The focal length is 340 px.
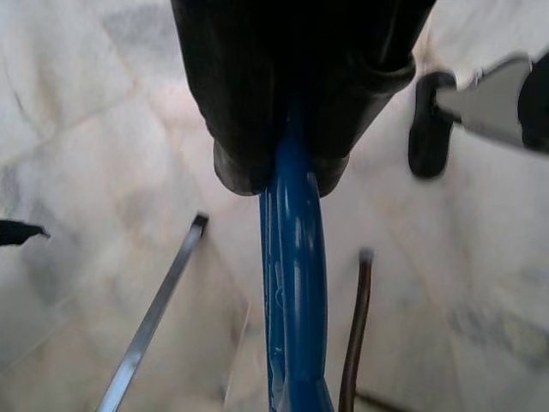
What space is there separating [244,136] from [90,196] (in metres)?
0.637

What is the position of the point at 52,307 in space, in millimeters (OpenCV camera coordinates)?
(-404, 174, 619)

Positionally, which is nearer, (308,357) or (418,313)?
(308,357)

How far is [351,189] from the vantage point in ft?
1.988

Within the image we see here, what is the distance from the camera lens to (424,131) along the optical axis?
576 millimetres

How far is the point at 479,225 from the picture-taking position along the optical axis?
61.2 cm

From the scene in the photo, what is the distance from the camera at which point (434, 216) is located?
610 millimetres

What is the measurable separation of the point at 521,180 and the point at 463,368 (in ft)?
1.157

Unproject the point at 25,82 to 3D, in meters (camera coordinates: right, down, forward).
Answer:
(-0.446, -0.229, 0.609)

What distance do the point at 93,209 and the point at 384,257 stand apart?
527 mm

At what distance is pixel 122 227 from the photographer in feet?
2.020

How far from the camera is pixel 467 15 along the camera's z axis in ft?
1.937

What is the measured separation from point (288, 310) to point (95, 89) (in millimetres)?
671

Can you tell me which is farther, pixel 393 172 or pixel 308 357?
pixel 393 172

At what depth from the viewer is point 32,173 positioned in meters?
0.615

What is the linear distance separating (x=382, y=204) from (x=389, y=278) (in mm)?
132

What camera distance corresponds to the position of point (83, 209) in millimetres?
616

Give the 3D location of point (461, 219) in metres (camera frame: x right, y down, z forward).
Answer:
(0.330, 0.013, 0.611)

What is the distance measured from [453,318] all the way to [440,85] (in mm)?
406

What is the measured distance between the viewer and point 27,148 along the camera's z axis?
2.013ft
